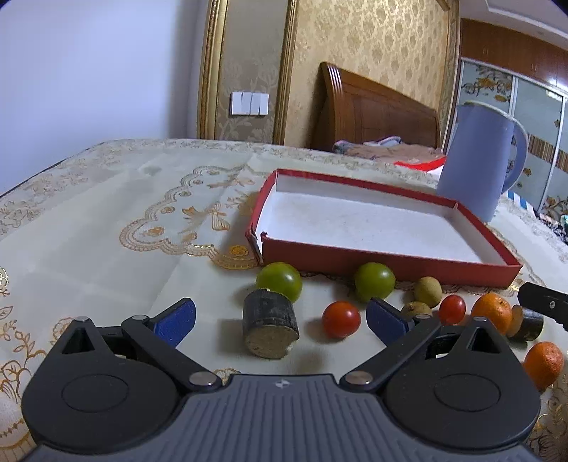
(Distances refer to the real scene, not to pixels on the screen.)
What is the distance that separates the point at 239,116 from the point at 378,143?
2.842 ft

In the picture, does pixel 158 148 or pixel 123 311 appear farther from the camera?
pixel 158 148

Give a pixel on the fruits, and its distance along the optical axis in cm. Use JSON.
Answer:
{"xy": [375, 286], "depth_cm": 19.5}

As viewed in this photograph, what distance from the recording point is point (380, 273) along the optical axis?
0.649 ft

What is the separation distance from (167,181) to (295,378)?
0.39 m

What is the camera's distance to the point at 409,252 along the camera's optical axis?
0.28 m

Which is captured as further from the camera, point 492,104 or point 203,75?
point 492,104

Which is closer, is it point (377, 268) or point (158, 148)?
point (377, 268)

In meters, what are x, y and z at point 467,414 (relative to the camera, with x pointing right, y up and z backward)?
(0.042, -0.040, -0.039)

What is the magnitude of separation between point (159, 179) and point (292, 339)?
346 millimetres

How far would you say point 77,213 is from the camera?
270mm

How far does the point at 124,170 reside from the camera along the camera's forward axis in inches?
16.43

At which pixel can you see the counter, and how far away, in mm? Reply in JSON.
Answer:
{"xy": [107, 231], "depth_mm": 248}

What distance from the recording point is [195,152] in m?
0.54

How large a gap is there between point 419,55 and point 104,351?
2518 mm

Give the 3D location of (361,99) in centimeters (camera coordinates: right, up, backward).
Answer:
(44.5, 75.7, -129.0)

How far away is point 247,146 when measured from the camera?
0.63 metres

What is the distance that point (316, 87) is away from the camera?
1.16 metres

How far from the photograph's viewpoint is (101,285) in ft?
0.59
